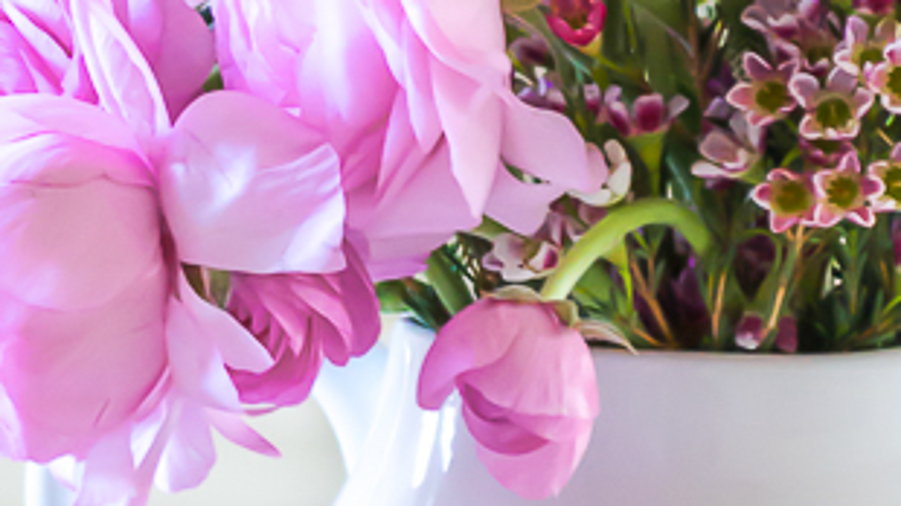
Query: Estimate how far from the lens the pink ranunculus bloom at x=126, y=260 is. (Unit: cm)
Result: approx. 80.5 centimetres
